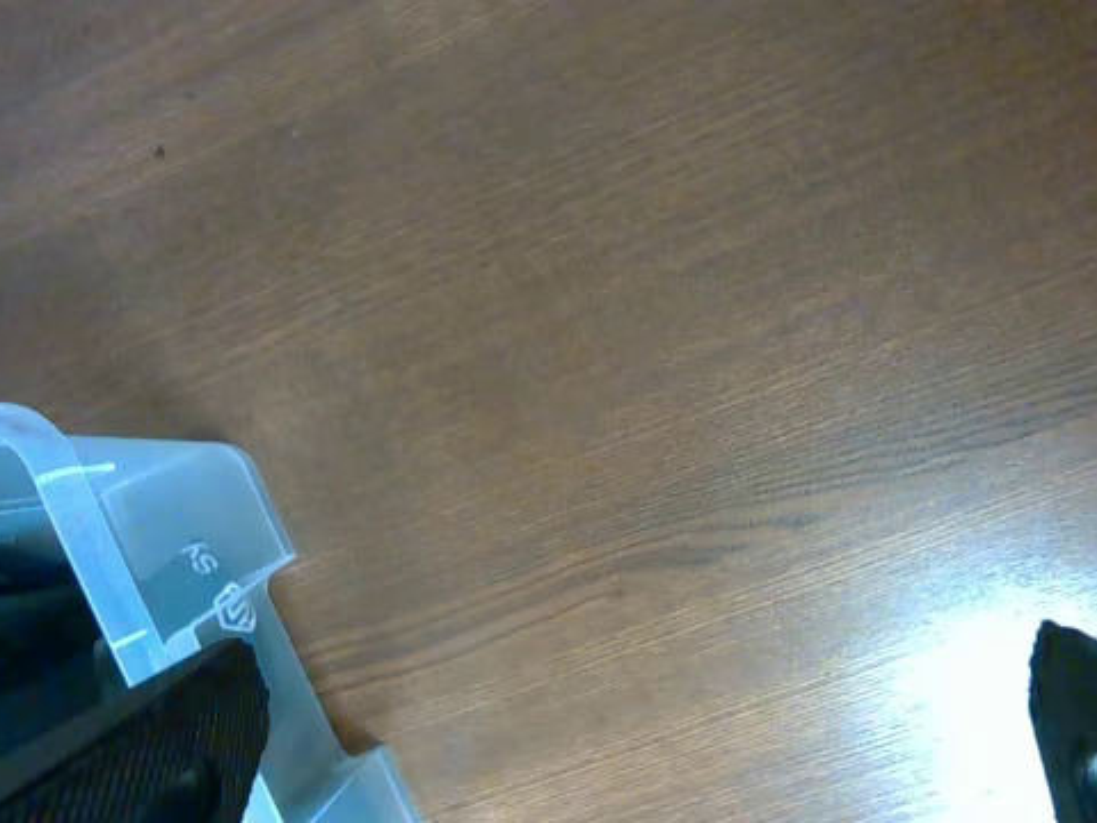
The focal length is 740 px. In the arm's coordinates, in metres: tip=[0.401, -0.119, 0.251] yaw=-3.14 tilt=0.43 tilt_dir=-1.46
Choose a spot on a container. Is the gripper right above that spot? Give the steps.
Container: pixel (151, 510)
Spot straight below the gripper: (643, 479)
Offset right in the image ≈ -0.179 m
Offset up in the image ≈ -0.005 m
Image right, in the arm's axes = (cos(yaw), sin(yaw)) = (cos(-3.14), sin(-3.14)) = (-1.000, -0.002)
Image up, in the arm's axes = (-sin(yaw), cos(yaw)) = (0.002, -1.000)
Move = offset right × image right + offset up × image up = -0.179 × (-1.000, -0.002) + (-0.005) × (0.002, -1.000) = (0.179, 0.005) m
Target = tip + move = (0.401, -0.119) + (0.179, 0.005) = (0.580, -0.114) m
Distance to move = √(0.179² + 0.005²) = 0.179 m
Lined up (within 0.02 m)? 0.179 ≥ 0.02, so no
